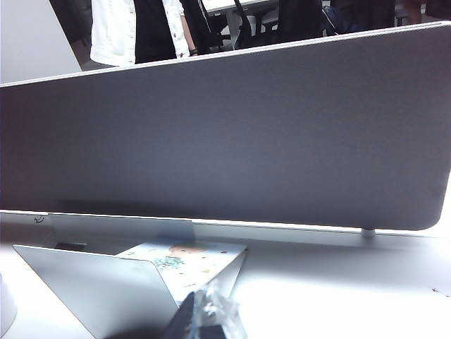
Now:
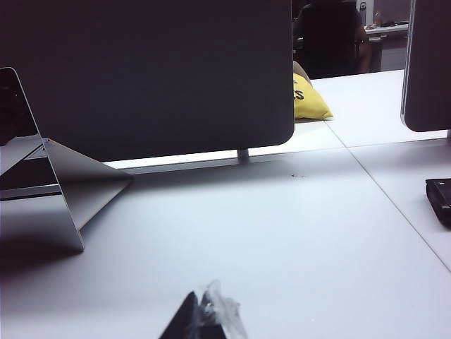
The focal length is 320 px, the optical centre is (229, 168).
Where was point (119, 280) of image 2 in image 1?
out of view
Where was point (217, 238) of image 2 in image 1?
out of view
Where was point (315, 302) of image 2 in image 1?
out of view
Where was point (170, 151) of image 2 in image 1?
[286, 220]
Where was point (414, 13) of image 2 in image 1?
out of view
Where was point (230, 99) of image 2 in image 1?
[361, 183]
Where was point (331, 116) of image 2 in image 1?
out of view
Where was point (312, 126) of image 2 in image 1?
out of view
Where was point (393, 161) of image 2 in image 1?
out of view
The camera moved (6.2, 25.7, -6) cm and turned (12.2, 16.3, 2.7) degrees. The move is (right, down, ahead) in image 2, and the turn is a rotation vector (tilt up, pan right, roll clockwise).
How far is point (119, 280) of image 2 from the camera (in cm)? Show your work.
In image 1: out of view, so can't triangulate
Depth ≈ 36.0 cm
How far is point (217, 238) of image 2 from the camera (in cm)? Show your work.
In image 1: out of view, so can't triangulate
Depth ≈ 41.1 cm
